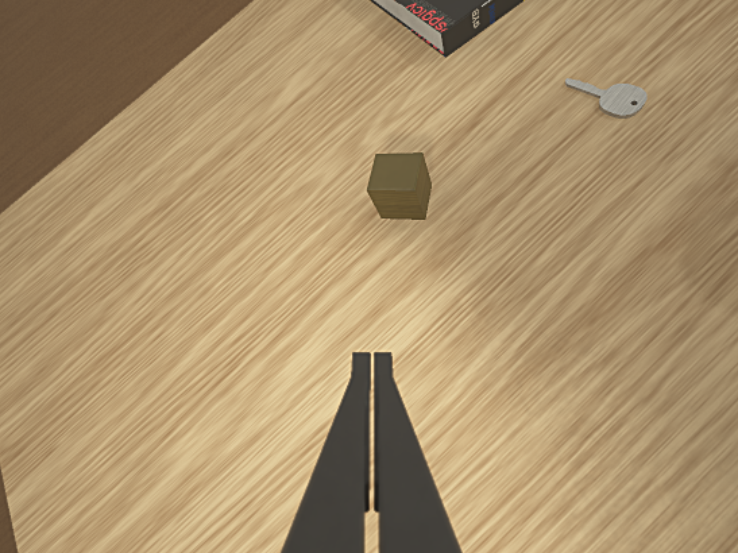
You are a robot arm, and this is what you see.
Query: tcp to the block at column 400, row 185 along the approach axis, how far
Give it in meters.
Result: 0.169 meters
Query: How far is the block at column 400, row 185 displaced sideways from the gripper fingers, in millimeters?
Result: right: 17 millimeters
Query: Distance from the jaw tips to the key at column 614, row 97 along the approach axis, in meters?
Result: 0.220 meters
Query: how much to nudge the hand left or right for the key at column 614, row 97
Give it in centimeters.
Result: right: 16.5 centimeters
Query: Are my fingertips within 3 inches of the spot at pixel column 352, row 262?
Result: no
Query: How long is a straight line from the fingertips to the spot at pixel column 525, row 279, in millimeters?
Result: 169 millimeters
